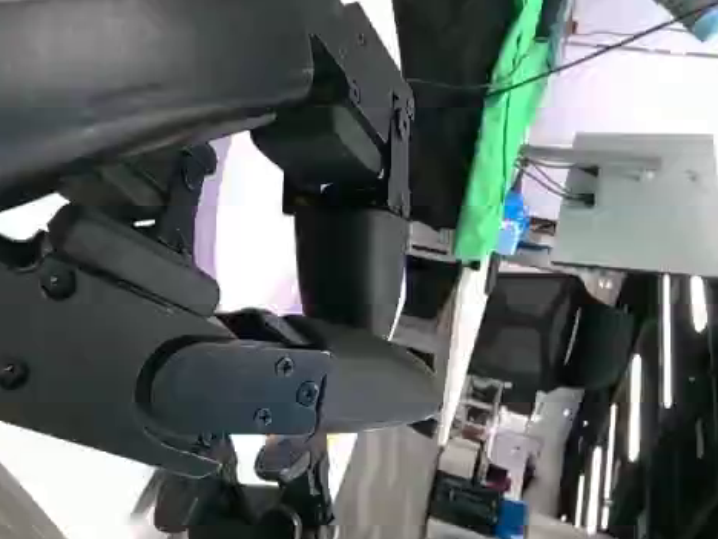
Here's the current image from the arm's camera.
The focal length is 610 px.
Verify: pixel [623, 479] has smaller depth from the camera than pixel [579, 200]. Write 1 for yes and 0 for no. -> 0
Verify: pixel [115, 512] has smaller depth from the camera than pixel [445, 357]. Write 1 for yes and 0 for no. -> 1
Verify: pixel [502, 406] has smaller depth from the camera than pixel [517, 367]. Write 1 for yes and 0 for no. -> 0
